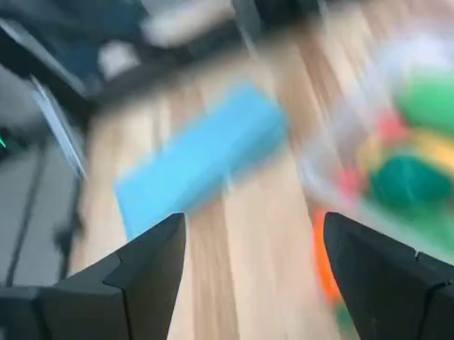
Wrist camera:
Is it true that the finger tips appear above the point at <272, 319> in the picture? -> Yes.
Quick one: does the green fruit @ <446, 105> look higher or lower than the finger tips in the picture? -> The green fruit @ <446, 105> is higher in the picture.
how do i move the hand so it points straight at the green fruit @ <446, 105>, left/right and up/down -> Adjust 166 mm right and 20 mm up.
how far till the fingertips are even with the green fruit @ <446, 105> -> 152 mm forward.
